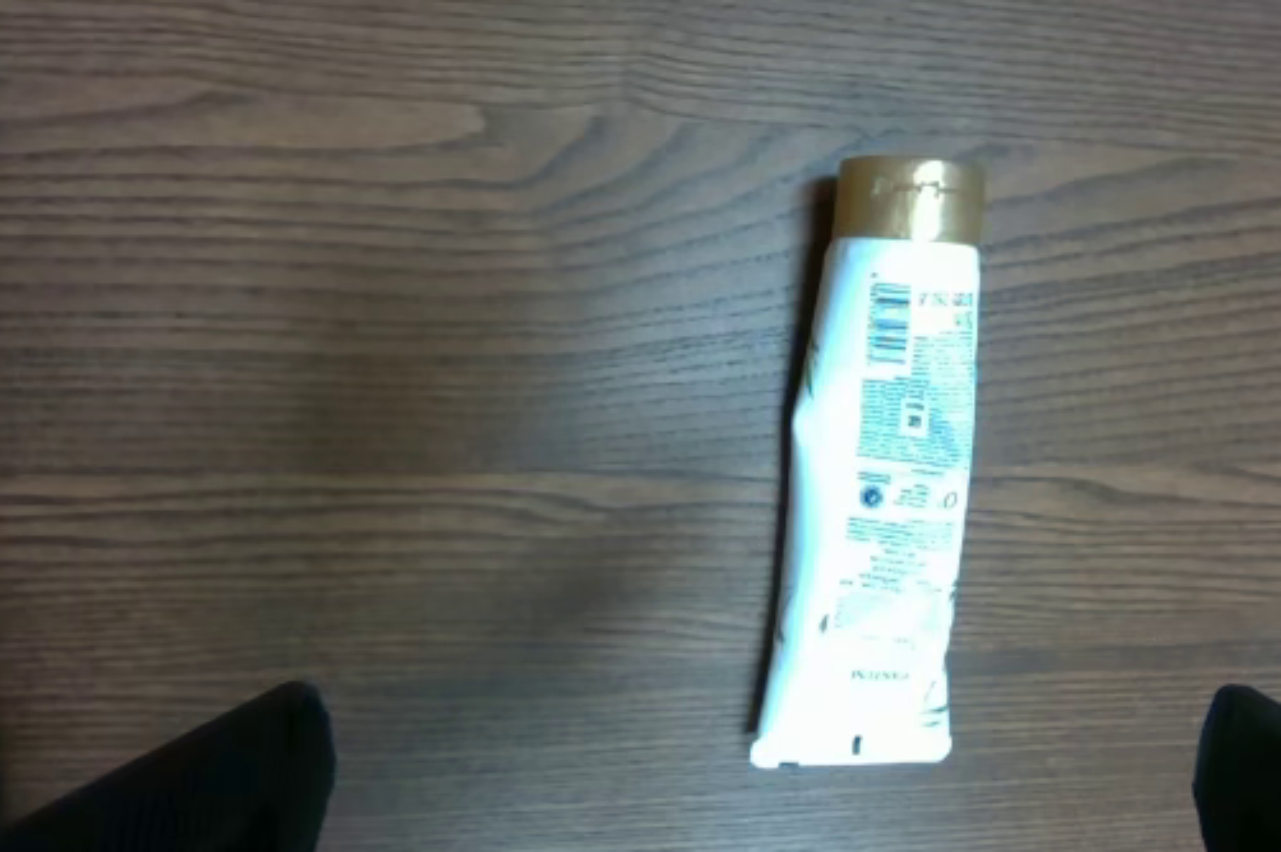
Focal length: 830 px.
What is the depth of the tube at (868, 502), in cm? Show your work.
Physical span ≈ 20.5 cm
Edge pixels: (849, 762), (894, 157)
Span in pixels = sqrt((894 - 849)^2 + (762 - 157)^2) = 607 px
Depth = focal length * physical span / span in pixels = 830 * 20.5 / 607 = 28.0 cm
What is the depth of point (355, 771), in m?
0.282
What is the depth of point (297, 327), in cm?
26.7
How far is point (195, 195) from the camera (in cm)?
25.9
